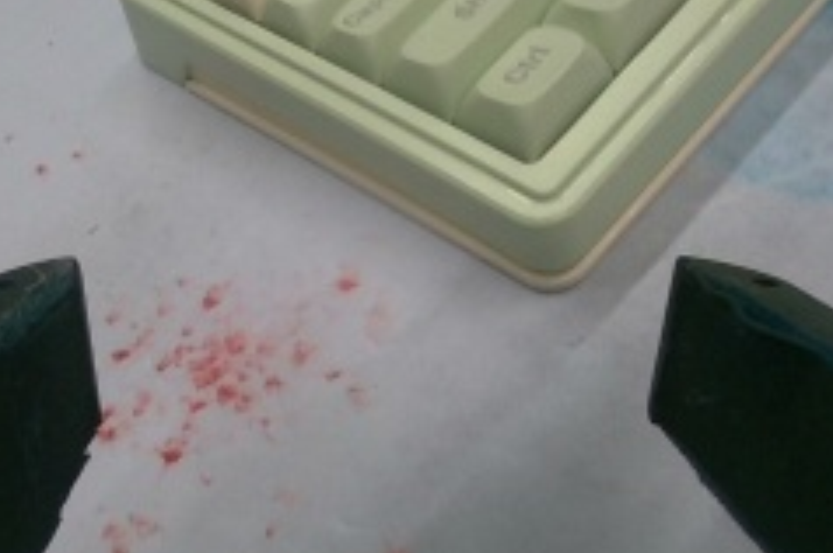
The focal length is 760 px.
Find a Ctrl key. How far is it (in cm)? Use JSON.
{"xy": [551, 75], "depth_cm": 12.7}
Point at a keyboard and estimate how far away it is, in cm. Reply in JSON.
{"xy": [502, 75], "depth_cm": 13.1}
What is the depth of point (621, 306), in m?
0.135
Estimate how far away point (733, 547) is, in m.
0.112
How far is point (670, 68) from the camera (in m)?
0.129
